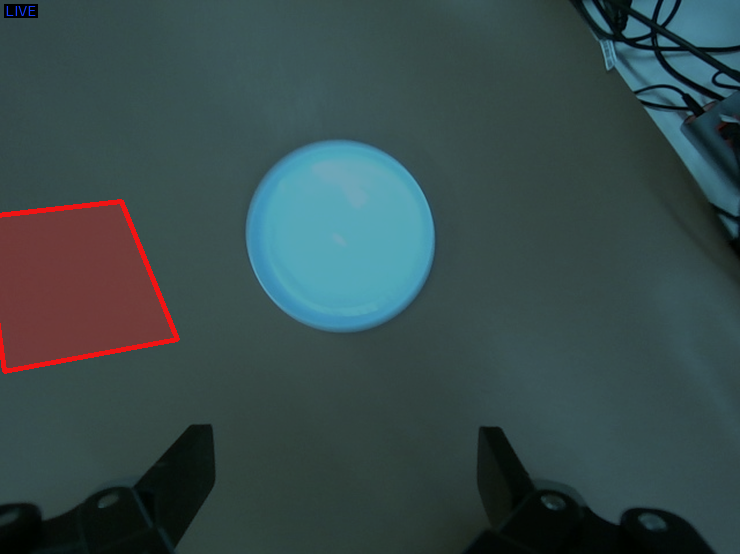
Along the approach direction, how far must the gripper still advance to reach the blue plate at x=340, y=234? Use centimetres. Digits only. 30.1
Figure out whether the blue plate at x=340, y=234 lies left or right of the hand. left
